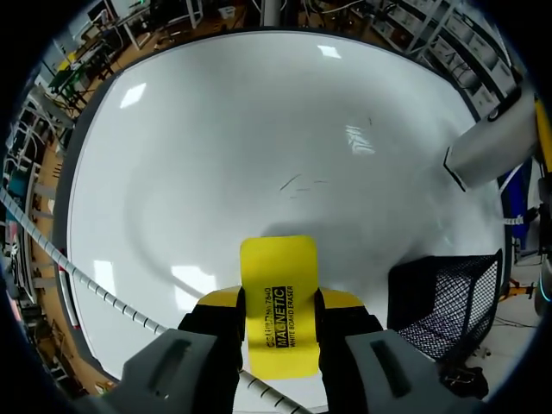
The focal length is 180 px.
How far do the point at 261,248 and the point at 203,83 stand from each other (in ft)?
0.726

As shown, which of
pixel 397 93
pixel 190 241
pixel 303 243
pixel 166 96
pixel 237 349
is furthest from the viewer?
pixel 397 93

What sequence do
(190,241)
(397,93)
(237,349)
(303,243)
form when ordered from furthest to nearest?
1. (397,93)
2. (190,241)
3. (303,243)
4. (237,349)

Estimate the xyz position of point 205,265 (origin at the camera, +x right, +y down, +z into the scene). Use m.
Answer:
(-0.064, 0.046, 0.142)

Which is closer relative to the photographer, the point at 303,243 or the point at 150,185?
the point at 303,243

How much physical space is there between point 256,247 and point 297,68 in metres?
0.231

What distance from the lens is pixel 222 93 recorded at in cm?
17.5

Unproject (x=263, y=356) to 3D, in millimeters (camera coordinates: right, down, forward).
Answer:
(-10, 89, 85)

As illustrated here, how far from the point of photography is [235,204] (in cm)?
15.2

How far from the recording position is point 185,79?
0.590ft

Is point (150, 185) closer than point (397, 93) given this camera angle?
Yes

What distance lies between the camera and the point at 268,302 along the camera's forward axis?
94 millimetres

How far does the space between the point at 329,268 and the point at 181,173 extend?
16.2cm

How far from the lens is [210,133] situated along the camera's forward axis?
0.164 m

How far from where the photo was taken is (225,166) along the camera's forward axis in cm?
15.8

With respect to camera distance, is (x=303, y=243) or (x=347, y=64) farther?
(x=347, y=64)

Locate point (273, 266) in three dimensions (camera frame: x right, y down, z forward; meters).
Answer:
(-0.004, 0.031, 0.101)

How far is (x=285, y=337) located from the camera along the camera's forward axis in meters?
0.088

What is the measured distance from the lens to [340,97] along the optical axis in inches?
7.15

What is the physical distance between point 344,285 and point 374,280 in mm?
32

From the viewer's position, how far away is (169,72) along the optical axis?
0.603ft

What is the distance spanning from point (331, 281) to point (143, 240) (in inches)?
7.17
